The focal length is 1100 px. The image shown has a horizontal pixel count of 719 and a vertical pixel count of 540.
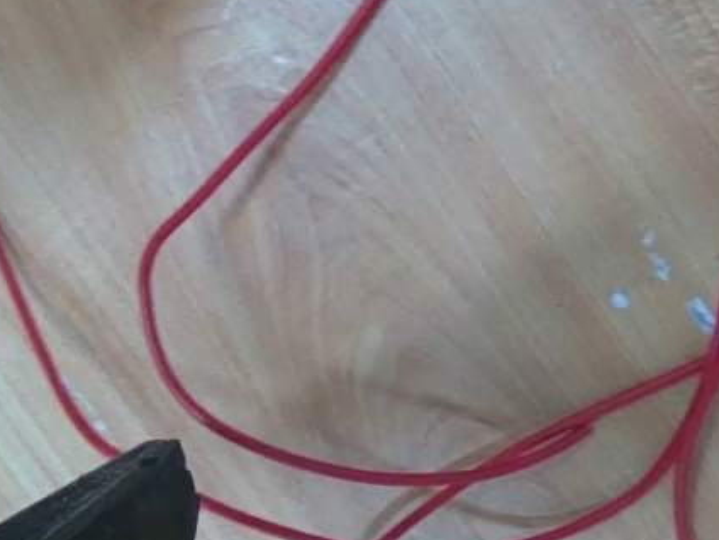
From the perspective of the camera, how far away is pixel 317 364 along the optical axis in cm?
17.2

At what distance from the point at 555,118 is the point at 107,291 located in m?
0.076

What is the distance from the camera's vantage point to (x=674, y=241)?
15.3cm

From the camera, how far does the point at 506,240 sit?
15.9 centimetres

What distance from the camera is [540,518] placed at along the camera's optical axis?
0.168 m

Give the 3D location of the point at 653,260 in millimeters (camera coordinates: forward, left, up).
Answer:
(154, -42, 1)

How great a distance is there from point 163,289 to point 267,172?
2.6 cm

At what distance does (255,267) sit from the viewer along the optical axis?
17.1 cm

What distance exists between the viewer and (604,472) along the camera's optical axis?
0.535ft

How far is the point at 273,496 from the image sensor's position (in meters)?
0.180

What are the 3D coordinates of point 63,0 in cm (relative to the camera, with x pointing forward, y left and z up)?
(17.0, 4.3, 3.9)

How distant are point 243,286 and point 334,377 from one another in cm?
2.0

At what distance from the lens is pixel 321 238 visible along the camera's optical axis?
6.59 inches

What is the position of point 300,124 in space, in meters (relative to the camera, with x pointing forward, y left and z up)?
(0.164, 0.008, 0.021)

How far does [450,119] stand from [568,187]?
0.77 inches

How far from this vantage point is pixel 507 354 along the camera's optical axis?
16.3cm

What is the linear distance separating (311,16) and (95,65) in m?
0.035

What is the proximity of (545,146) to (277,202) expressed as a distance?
41 mm
